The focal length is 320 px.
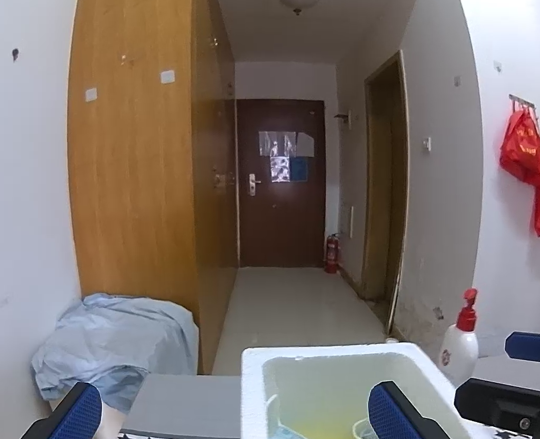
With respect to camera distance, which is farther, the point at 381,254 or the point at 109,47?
the point at 381,254

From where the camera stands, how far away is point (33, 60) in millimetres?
930

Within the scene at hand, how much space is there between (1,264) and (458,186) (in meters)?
1.958

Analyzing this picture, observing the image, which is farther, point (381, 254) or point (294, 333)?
point (381, 254)

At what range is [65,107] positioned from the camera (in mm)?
1209

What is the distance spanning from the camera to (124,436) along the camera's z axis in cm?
32.2

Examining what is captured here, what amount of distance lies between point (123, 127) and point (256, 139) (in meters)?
2.609

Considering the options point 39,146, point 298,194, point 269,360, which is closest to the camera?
point 269,360

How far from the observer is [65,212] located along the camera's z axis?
1234 millimetres

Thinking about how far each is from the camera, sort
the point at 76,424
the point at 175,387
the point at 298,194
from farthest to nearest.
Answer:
the point at 298,194
the point at 175,387
the point at 76,424

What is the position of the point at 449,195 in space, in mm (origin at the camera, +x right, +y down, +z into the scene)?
(945, -173, 1529)

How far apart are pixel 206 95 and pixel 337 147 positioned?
2.458 metres

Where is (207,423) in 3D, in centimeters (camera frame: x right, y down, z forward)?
(-8.1, 27.1, 36.7)

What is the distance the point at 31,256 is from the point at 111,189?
1.483 feet

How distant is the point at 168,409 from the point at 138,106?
122.4cm

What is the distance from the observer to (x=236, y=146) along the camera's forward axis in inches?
148.29

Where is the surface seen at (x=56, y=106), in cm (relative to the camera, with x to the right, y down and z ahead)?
(-89.0, -55.2, 113.7)

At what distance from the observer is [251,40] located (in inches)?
119.92

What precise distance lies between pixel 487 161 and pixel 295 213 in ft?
9.058

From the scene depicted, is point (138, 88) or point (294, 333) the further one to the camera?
point (294, 333)

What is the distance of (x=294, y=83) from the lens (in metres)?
3.716

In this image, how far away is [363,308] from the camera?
8.769 ft

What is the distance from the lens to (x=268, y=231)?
389.1 cm
